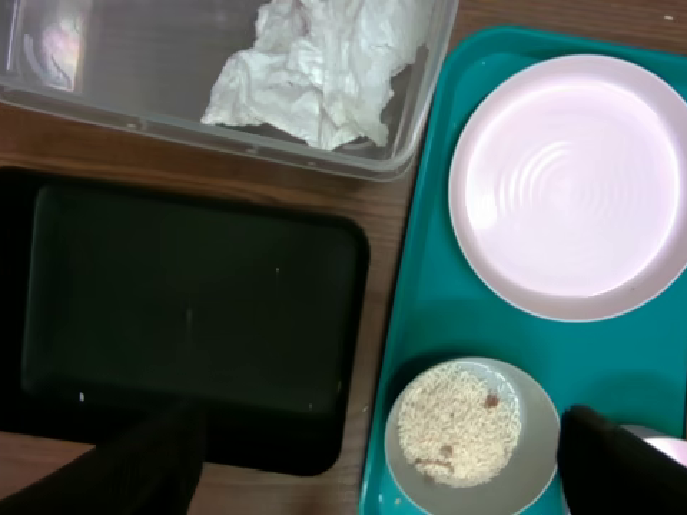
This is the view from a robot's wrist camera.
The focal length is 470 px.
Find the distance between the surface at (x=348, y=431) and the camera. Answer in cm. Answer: 36.4 centimeters
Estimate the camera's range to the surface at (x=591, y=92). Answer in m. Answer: 0.312 meters
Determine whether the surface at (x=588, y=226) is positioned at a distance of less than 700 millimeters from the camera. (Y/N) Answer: Y
